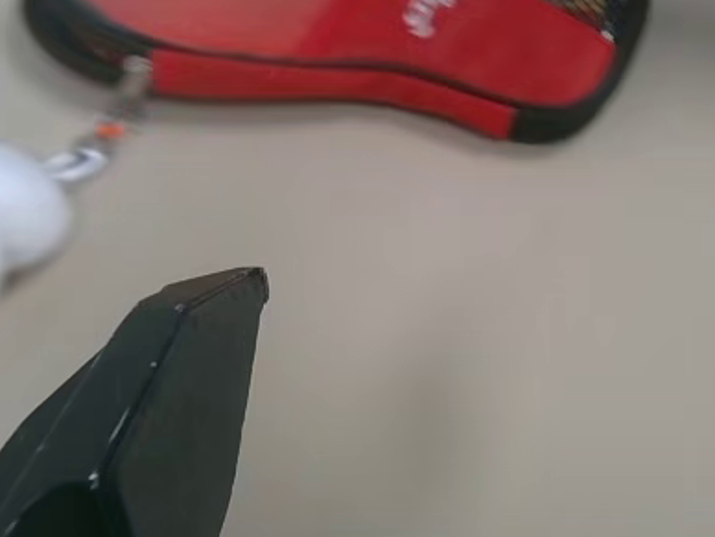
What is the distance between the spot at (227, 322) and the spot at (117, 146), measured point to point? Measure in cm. Around 20.8cm, point to point.
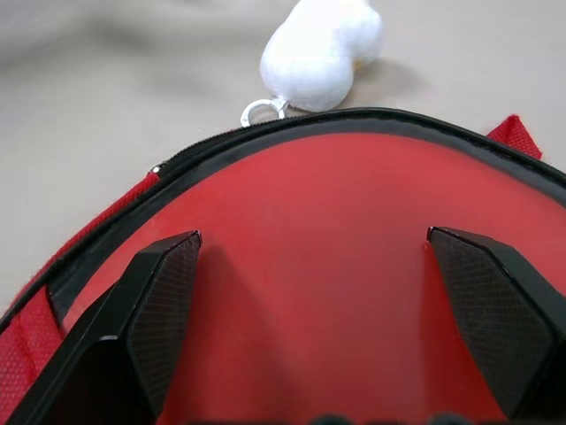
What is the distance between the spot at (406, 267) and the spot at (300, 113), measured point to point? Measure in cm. Around 9.8cm, point to point.
